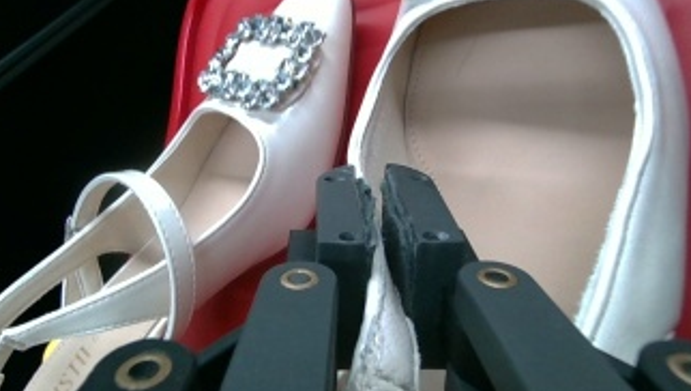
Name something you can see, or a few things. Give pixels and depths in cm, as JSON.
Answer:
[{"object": "cream slingback shoe", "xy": [522, 125], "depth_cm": 13.7}]

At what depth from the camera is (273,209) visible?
0.558 feet

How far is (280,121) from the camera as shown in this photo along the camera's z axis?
168 millimetres

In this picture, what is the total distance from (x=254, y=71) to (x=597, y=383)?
0.155m

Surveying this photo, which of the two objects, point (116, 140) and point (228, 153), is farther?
point (116, 140)

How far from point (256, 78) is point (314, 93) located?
0.077 ft

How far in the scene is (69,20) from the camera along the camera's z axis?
3.330 feet

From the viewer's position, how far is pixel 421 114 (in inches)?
6.38

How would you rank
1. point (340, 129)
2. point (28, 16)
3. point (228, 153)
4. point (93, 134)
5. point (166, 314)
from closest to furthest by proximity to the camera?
point (166, 314)
point (340, 129)
point (228, 153)
point (28, 16)
point (93, 134)

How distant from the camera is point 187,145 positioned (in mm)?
209

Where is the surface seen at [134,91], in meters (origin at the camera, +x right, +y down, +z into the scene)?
(-0.535, -0.263, 1.151)

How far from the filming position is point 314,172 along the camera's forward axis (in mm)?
176

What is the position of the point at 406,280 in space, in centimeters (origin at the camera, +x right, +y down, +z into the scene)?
(1.1, 1.5, 8.2)

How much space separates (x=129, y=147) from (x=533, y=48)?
118.9 centimetres

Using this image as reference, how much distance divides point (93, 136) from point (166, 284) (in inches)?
43.05

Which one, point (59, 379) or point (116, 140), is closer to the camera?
point (59, 379)

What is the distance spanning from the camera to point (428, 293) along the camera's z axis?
81mm

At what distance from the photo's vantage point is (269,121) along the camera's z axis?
168 mm
